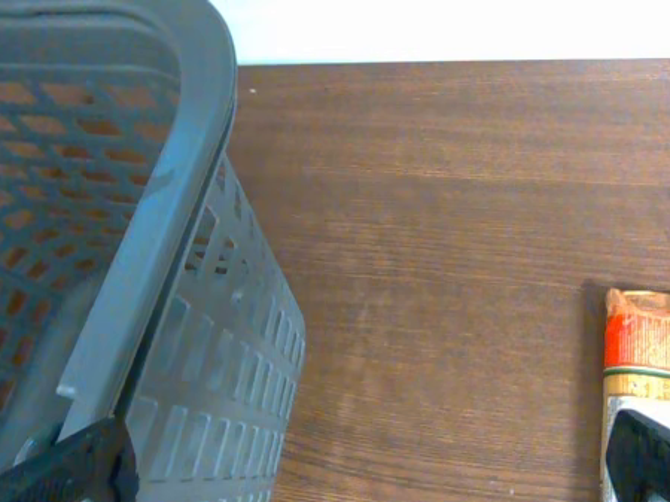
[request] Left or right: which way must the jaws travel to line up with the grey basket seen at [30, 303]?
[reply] left
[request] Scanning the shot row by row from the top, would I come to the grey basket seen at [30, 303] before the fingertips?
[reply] yes
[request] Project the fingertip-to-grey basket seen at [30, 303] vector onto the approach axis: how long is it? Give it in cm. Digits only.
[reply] 28.3
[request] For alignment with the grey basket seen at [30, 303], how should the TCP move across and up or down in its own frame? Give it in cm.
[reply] 29.4 left, 13.4 down
